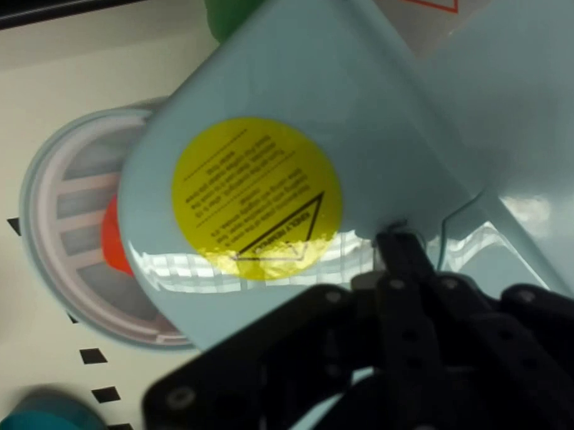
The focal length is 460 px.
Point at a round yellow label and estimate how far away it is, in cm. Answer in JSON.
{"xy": [258, 202], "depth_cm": 17.1}
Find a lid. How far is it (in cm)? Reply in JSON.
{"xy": [73, 172], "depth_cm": 20.3}
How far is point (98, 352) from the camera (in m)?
0.483
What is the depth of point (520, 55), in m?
0.150
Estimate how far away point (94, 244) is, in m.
0.221
